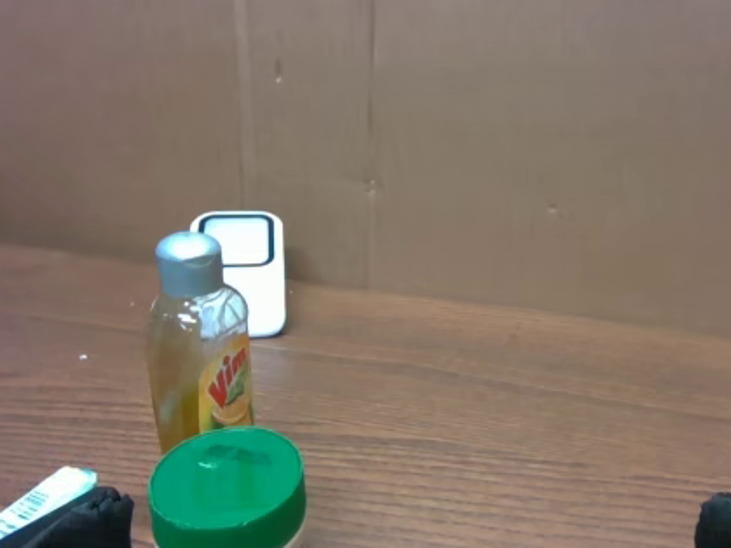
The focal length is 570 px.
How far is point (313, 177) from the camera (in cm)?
62.1
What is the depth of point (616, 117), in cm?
54.0
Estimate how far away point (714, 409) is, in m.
0.47
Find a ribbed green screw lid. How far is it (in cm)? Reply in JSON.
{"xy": [229, 477], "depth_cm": 24.7}
